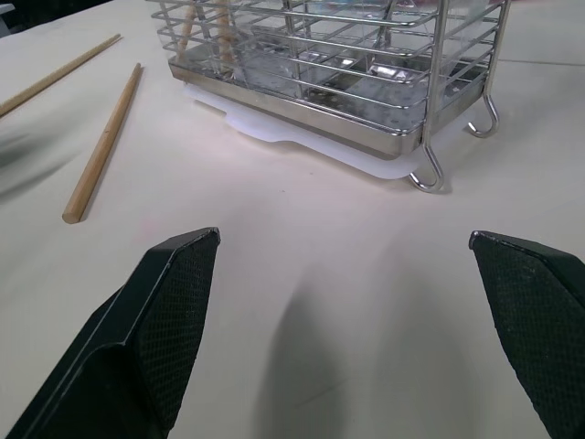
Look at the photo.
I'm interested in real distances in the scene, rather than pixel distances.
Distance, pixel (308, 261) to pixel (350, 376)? 0.05 meters.
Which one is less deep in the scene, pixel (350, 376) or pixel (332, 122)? Pixel (350, 376).
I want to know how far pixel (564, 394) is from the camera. 0.06 meters.
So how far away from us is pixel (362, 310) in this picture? 0.13 meters.
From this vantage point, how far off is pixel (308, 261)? 0.15 meters.
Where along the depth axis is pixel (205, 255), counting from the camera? 0.09 meters.
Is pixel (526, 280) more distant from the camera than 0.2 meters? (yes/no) No.
